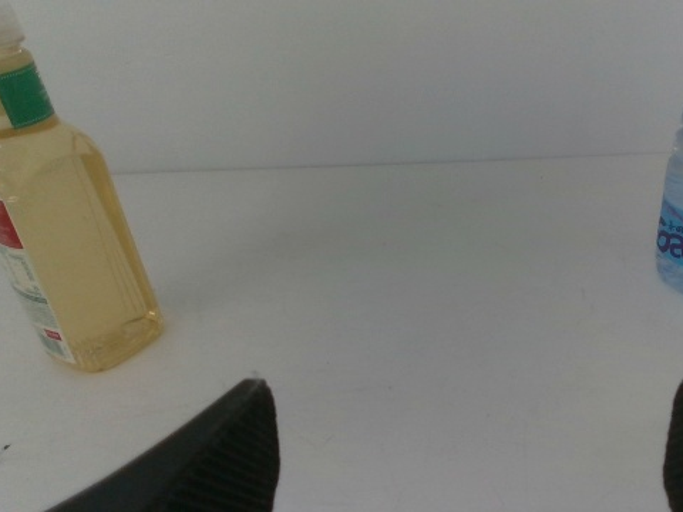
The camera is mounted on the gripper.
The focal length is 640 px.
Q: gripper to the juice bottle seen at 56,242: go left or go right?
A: left
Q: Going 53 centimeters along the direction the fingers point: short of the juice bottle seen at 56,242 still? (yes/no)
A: no
